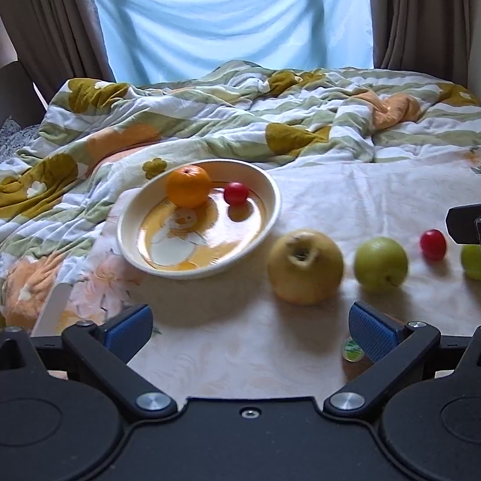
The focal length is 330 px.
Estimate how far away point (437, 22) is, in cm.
103.8
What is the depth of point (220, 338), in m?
0.289
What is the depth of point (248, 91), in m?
1.076
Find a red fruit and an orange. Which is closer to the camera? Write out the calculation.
Red fruit: pixel (432, 243), depth ≈ 30.0 cm
Orange: pixel (187, 183), depth ≈ 38.7 cm
Compare the depths: 30.0 < 38.7
Closer: red fruit
